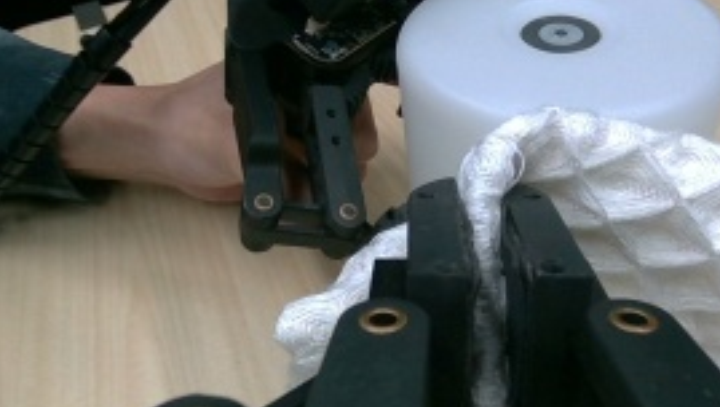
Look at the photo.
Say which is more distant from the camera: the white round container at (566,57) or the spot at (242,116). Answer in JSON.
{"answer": "spot at (242,116)"}
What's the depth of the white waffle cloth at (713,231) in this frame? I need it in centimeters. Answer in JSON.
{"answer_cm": 9.3}
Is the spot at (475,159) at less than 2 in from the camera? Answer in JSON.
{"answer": false}
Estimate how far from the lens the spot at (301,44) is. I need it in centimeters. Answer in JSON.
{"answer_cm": 17.7}
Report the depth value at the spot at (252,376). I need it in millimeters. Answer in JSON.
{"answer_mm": 222}
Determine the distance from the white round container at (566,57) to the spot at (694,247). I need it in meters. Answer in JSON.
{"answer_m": 0.056}
